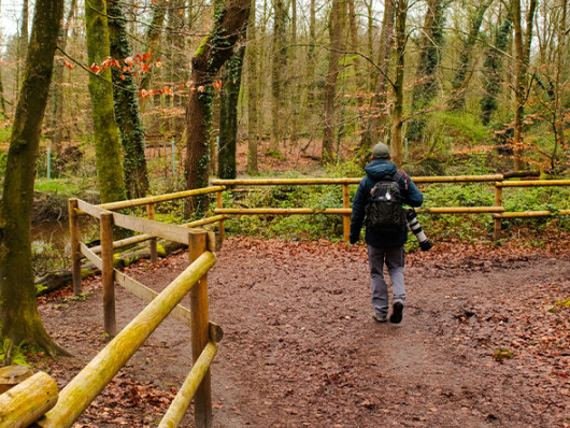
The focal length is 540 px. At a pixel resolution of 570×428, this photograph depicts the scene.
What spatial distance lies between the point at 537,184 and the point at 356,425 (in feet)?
23.8

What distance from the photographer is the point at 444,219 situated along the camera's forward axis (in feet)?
37.3

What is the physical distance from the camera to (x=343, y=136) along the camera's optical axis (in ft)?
76.2

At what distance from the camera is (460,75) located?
81.9ft

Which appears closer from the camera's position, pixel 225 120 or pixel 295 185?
pixel 295 185

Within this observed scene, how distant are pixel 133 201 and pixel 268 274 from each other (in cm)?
243

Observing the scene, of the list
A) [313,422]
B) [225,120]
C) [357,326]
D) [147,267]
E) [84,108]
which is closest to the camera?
[313,422]

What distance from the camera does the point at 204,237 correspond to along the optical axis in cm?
382

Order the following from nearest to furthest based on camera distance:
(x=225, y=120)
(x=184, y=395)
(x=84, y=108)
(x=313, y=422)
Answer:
1. (x=184, y=395)
2. (x=313, y=422)
3. (x=225, y=120)
4. (x=84, y=108)

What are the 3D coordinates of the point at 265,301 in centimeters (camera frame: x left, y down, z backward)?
(28, 113, -732)

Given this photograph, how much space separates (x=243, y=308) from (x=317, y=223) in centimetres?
450

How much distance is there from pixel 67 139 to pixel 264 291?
20.9 metres

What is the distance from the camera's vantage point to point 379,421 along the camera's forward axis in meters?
4.51

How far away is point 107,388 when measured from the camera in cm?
481

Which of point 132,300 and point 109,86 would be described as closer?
point 132,300

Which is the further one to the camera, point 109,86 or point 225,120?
point 225,120

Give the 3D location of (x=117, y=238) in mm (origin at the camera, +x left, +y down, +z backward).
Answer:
(3279, 477, -10404)

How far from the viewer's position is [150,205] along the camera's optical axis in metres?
8.59

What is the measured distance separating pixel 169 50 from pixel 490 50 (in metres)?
12.5

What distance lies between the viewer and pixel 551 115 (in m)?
15.3

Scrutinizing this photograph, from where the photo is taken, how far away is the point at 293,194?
12.5 metres

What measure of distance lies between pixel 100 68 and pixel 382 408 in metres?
5.54

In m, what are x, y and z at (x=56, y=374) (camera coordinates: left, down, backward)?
(2.01, 1.41, -4.70)
